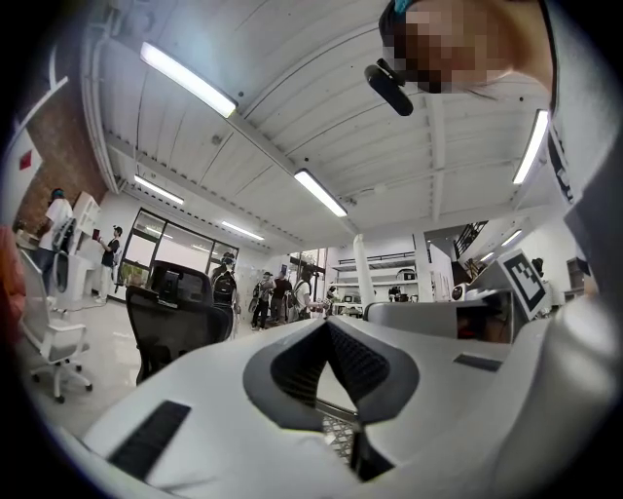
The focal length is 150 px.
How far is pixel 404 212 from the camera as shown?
2713mm

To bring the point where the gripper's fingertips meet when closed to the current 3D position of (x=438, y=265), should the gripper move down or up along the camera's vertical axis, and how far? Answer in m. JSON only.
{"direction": "down", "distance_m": 0.642}

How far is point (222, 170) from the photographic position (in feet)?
6.498

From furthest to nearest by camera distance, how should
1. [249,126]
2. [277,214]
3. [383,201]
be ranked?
[277,214], [383,201], [249,126]

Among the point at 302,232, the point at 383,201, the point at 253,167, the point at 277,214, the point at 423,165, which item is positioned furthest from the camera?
the point at 302,232

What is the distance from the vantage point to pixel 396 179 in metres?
1.933

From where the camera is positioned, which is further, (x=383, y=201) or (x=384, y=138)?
(x=383, y=201)

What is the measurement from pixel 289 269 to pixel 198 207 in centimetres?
300.1

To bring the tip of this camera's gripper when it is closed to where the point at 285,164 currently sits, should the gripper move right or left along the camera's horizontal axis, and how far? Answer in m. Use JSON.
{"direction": "left", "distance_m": 0.429}

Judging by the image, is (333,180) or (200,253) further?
(200,253)

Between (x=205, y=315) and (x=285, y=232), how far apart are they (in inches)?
144.38

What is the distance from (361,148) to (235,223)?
340.7 cm

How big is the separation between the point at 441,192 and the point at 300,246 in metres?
3.662

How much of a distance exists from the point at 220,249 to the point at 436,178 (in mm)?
5169

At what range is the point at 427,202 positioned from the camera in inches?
89.82

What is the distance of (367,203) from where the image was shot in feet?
8.539

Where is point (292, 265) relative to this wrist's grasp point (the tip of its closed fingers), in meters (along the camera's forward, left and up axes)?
(4.345, 0.801, -0.491)

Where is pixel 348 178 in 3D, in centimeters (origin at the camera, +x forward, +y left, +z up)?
(207.9, -46.4, 104.7)

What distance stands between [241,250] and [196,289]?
410.7 cm

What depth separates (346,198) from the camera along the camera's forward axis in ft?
7.572

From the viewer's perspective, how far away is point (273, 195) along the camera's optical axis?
2.582 meters

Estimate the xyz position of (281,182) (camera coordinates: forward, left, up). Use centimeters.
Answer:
(226.1, 60.0, 107.4)

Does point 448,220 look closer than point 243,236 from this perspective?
Yes

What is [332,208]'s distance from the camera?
7.462 ft

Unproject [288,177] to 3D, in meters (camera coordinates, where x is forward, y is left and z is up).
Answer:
(2.142, 0.463, 1.096)

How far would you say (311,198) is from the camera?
256.7 cm

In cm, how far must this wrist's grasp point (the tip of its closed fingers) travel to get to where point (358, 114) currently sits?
181.8
